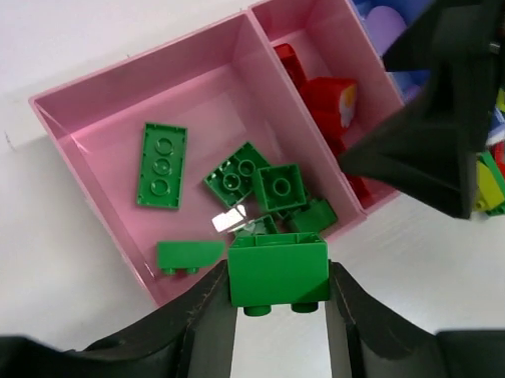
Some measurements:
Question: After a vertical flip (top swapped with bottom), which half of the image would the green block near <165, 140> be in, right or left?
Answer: Left

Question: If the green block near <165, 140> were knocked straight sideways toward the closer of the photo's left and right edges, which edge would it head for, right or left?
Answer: Left

